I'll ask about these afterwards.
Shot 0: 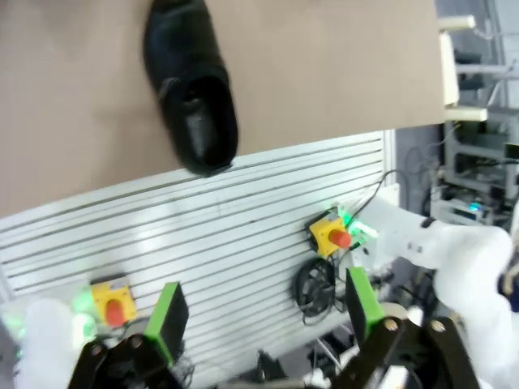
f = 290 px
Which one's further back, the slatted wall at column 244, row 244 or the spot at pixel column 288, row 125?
That's the slatted wall at column 244, row 244.
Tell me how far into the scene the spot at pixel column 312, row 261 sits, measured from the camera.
It's 71.9 centimeters away.
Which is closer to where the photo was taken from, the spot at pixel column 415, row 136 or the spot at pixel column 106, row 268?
Should be the spot at pixel column 106, row 268.
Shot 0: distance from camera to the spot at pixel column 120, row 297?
About 47.8 centimeters.
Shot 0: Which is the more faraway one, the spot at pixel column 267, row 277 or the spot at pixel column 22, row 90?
The spot at pixel column 267, row 277, by depth.
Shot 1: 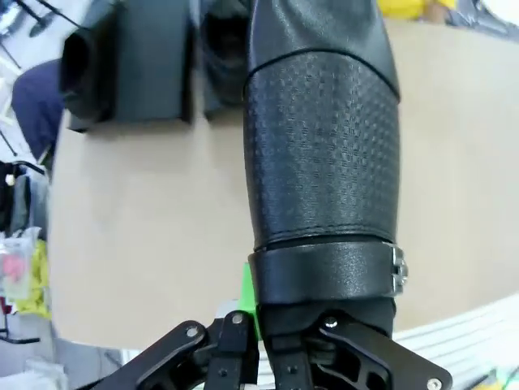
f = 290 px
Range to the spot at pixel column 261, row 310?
It's roughly 10.3 centimeters from the lens.
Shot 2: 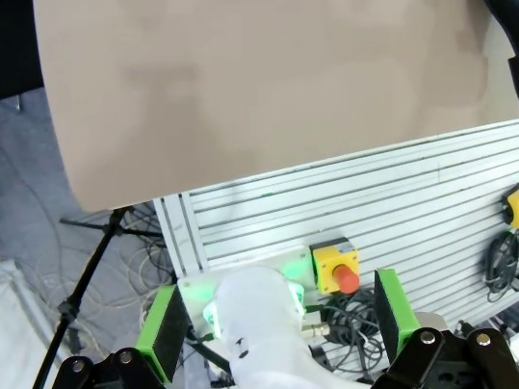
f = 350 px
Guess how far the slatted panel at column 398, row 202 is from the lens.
Estimated at 63.7 centimeters.
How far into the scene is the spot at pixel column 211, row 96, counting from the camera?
The depth is 38.6 centimeters.
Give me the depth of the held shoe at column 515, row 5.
32.4 centimeters from the camera.
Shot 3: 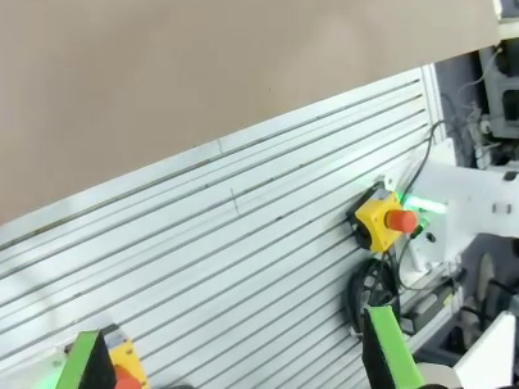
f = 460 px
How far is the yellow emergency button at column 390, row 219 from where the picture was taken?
About 73.4 centimeters.
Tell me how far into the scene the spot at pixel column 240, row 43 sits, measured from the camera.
Depth: 46.1 centimeters.
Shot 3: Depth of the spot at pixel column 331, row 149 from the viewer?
Roughly 74.1 centimeters.
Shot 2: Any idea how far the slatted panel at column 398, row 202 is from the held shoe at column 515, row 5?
I'd say 41.9 centimeters.
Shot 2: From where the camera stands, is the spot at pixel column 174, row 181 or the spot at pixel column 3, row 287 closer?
The spot at pixel column 174, row 181, it seems.
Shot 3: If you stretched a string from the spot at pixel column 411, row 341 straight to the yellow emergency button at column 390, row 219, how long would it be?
It comes to 35.4 centimeters.
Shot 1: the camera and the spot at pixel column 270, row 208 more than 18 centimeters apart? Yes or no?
no
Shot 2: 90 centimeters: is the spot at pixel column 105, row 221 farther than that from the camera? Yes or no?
yes
